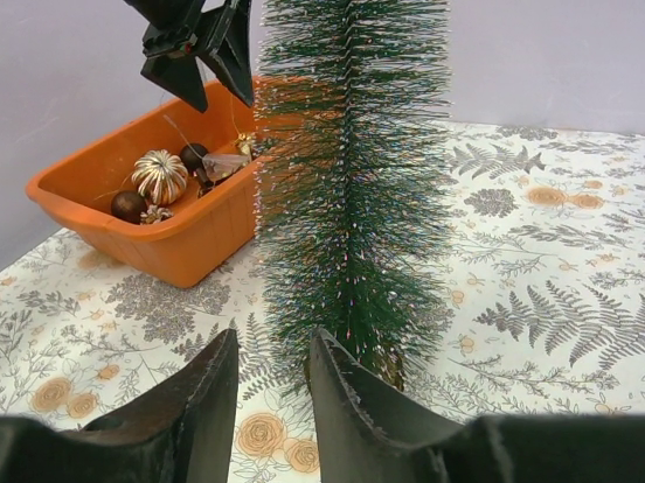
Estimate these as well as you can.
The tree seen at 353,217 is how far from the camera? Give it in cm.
I'd estimate 28.3 centimeters.

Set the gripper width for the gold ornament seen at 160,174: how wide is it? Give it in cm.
Just about 7.0 centimeters.

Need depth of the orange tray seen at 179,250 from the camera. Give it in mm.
That's 453 millimeters.

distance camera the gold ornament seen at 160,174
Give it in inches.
24.1 inches or so.

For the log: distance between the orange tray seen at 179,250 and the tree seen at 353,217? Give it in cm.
Around 22.3 centimeters.

